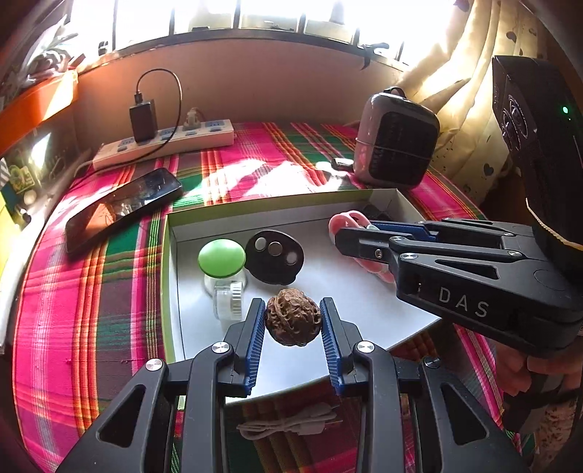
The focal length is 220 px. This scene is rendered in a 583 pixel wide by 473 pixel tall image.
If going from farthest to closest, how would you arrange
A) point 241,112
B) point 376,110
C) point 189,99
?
point 241,112 > point 189,99 > point 376,110

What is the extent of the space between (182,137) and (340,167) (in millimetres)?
252

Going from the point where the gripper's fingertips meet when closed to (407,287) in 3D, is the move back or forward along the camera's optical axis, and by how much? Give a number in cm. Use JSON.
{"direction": "back", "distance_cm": 5.1}

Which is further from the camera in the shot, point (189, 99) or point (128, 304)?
point (189, 99)

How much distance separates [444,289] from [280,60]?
20.03 inches

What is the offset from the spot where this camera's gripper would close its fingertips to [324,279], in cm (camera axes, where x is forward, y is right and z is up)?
(5.2, 2.7, 0.8)

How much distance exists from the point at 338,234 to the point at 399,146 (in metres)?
0.19

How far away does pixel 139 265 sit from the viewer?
16.6cm

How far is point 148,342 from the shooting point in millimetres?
127

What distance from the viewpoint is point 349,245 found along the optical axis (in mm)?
137

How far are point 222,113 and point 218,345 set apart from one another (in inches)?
19.15

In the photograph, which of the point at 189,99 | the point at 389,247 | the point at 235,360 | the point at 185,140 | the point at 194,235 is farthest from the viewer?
the point at 189,99

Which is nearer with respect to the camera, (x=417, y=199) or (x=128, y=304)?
(x=128, y=304)

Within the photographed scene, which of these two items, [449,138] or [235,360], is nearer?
[235,360]

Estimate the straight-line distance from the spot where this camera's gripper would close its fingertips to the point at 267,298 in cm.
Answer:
3.8

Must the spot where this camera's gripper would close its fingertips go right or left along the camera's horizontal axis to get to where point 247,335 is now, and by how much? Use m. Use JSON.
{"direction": "left", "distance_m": 0.018}

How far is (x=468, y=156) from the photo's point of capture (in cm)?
51.7

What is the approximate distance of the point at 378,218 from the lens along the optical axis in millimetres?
210

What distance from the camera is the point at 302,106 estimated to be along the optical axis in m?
0.45

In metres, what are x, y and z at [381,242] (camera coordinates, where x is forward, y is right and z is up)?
(0.118, 0.050, 0.003)

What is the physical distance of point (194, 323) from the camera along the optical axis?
0.14 m

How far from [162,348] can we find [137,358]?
23mm

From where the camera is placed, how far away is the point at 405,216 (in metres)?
0.23

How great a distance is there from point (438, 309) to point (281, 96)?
51.0 cm

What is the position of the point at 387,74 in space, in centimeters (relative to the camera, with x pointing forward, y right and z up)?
(40.5, 24.4, 44.1)

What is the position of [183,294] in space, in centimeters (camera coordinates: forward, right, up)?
(15.4, -8.2, -3.6)

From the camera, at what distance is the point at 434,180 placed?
0.37 m
